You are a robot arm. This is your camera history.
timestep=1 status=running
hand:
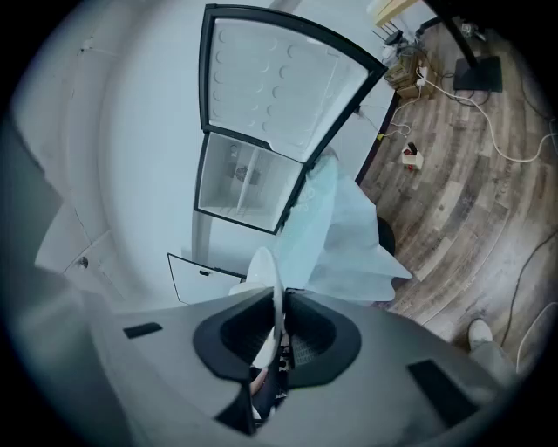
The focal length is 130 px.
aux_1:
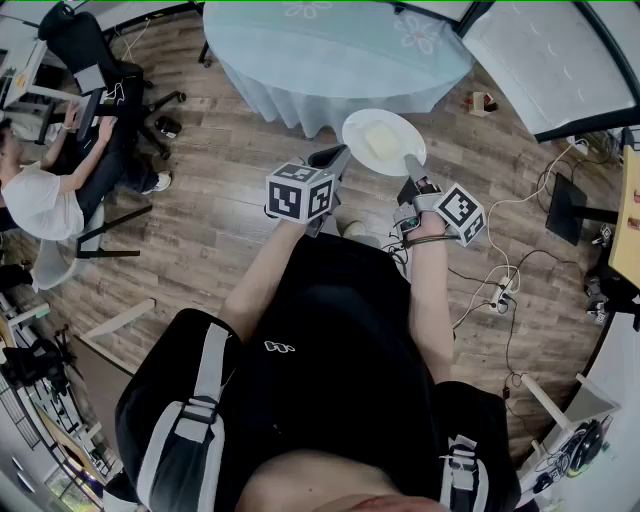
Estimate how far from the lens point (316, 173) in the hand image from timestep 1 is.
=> 18.8 inches
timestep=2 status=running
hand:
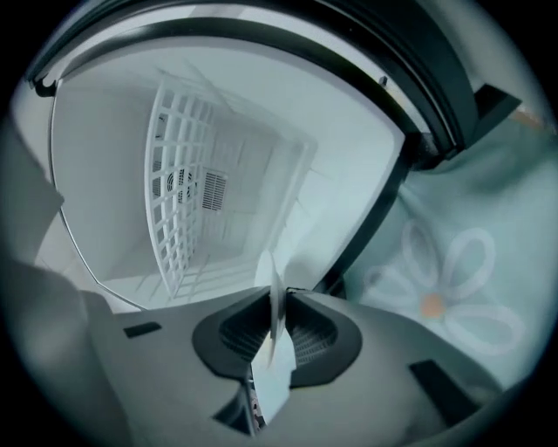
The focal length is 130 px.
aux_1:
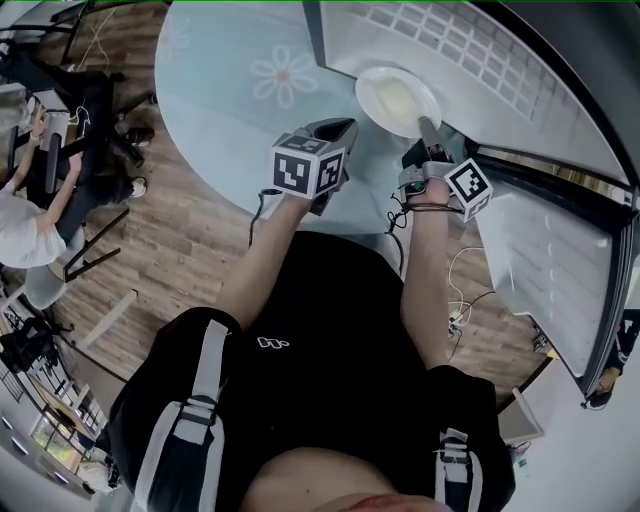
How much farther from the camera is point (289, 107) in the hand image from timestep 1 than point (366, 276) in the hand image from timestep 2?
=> 6.7 inches
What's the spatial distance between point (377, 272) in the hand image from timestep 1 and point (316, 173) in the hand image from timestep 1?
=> 17.0 inches
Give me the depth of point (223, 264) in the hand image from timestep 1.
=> 62.4 inches
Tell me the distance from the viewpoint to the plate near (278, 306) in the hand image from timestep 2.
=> 3.8 inches
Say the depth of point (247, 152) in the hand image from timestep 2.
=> 9.8 inches
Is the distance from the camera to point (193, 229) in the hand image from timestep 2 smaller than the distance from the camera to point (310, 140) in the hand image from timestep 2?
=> nope
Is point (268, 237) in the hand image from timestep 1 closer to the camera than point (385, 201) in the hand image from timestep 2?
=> nope
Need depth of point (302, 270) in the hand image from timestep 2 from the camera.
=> 7.1 inches
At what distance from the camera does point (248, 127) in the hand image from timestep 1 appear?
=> 14.8 inches
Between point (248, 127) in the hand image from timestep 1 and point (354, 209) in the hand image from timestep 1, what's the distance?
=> 16.5 inches
